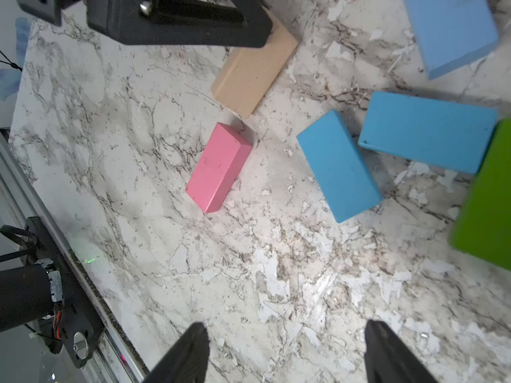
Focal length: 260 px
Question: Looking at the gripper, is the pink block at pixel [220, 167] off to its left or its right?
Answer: left

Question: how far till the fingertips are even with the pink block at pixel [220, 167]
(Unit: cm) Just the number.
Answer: 11.7

